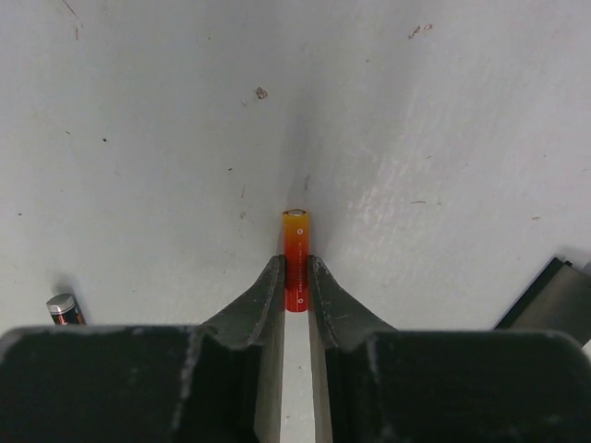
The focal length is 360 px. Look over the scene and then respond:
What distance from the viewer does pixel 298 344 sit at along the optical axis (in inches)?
6.89

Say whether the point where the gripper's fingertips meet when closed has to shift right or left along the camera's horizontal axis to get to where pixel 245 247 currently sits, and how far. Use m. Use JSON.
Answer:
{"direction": "left", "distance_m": 0.022}

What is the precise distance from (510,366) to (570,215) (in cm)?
15.4

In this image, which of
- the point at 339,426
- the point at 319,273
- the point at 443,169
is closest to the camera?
the point at 339,426

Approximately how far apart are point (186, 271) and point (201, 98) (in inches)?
2.87

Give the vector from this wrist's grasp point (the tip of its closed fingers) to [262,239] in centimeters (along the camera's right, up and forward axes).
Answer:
(-1.5, 1.0, 0.5)

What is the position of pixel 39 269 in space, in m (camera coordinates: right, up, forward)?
(-0.113, -0.020, 0.155)

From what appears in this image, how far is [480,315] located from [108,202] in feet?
0.569

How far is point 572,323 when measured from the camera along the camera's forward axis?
0.167 m

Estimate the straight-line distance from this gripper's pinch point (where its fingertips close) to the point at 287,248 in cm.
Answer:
0.9

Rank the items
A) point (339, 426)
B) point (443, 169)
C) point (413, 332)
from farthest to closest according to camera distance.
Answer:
point (443, 169) → point (339, 426) → point (413, 332)

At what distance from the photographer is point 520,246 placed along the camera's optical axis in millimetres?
157

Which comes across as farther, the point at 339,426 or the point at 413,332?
the point at 339,426

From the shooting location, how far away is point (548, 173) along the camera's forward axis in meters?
0.145

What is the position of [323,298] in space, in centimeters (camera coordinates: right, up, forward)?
(0.7, -2.0, 9.8)

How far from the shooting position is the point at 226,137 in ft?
0.454

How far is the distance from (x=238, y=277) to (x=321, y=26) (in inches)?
4.15

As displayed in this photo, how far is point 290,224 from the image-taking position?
14.1 centimetres

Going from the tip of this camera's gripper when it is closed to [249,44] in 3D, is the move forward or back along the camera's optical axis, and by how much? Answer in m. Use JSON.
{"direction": "back", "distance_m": 0.022}

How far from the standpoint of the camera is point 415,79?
0.432 feet

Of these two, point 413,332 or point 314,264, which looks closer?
point 413,332

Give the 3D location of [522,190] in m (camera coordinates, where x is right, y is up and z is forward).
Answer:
(0.092, 0.014, 0.147)

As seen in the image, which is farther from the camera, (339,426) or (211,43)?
(211,43)

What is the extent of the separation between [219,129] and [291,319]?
9.0 cm

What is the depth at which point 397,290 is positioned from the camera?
0.165 meters

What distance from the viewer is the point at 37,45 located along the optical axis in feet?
0.409

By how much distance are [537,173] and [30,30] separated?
0.196 m
